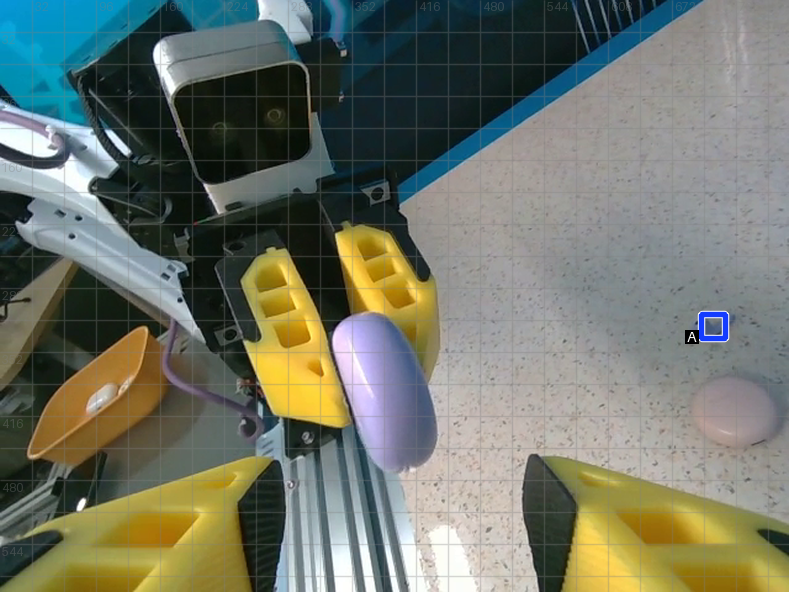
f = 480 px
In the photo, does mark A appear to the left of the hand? Nope
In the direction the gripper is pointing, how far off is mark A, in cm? 25.9 cm
